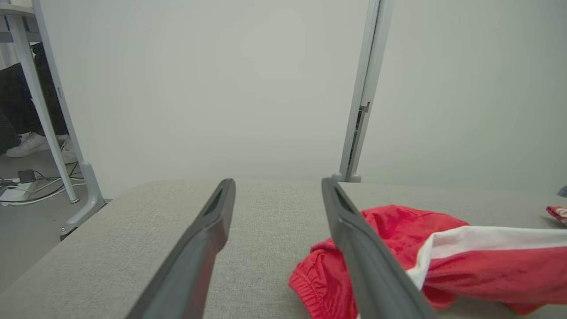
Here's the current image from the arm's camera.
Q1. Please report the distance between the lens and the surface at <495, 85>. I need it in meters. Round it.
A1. ~0.70 m

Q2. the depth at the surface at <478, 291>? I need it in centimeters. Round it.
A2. ~19 cm

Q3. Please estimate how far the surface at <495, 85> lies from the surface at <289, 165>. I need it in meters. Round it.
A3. ~0.76 m

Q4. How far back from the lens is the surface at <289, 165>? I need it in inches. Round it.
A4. ~32 in

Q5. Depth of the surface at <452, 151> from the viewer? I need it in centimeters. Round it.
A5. ~79 cm

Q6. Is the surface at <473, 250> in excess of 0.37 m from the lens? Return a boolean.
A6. false

